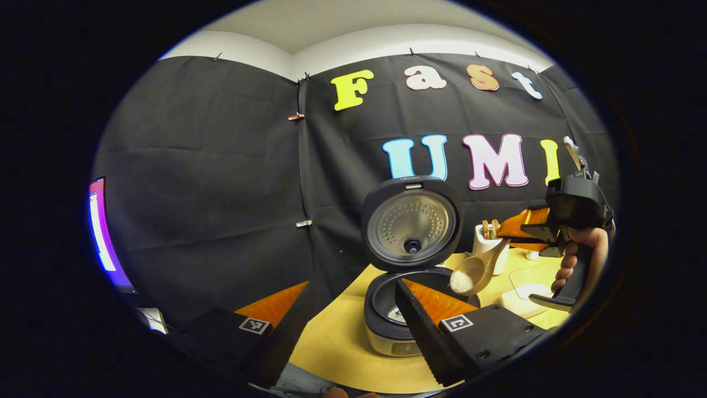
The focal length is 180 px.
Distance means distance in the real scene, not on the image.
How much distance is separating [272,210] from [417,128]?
869 millimetres

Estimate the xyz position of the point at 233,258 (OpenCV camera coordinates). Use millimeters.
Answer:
(-505, 270, 584)

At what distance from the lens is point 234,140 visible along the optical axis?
2.051ft

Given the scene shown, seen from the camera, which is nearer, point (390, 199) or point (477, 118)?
point (390, 199)

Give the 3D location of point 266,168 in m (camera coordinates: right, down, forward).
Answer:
(-0.433, -0.187, 0.792)

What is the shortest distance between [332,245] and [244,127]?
0.90 metres

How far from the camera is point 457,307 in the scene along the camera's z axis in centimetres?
7.8

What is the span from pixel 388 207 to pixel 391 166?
1.856ft

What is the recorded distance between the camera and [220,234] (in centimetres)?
55.5

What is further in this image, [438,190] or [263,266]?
[263,266]

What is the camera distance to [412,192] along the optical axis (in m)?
0.34

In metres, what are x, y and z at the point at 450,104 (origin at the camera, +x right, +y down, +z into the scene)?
(0.516, -0.583, 0.694)

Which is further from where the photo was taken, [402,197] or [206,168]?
[206,168]

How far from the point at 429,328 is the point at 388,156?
886mm

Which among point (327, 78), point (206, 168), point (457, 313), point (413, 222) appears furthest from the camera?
point (327, 78)

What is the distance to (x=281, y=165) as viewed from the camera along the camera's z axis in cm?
88.0

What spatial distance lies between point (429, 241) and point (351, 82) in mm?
1078

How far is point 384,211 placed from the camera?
373mm

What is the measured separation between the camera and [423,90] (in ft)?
2.39

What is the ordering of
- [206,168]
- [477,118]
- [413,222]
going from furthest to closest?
[477,118], [206,168], [413,222]

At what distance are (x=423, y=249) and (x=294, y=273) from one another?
2.486ft

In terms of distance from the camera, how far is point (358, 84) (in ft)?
2.78

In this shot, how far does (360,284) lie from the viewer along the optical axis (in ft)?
2.06
